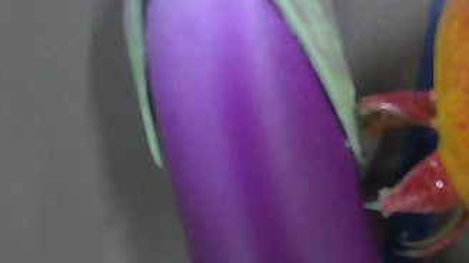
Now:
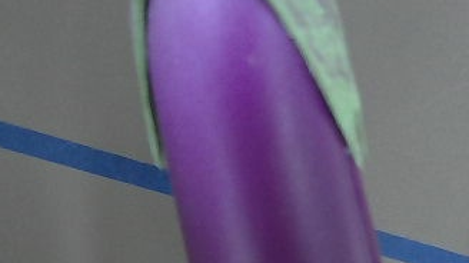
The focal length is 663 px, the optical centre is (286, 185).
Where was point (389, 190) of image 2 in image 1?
out of view
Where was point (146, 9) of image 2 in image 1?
moved
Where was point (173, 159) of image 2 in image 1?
moved
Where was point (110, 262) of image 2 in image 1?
out of view
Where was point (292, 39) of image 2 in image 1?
moved
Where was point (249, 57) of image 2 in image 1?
moved
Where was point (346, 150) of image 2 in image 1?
moved
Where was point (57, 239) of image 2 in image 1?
out of view
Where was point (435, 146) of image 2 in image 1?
out of view
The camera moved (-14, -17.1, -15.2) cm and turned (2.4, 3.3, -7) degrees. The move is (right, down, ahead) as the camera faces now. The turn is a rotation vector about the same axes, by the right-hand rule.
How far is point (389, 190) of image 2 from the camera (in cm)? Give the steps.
In image 1: out of view, so can't triangulate
Depth ~ 27.9 cm
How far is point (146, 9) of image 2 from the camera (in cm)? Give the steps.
In image 1: it moved, so can't triangulate
Depth ~ 14.5 cm
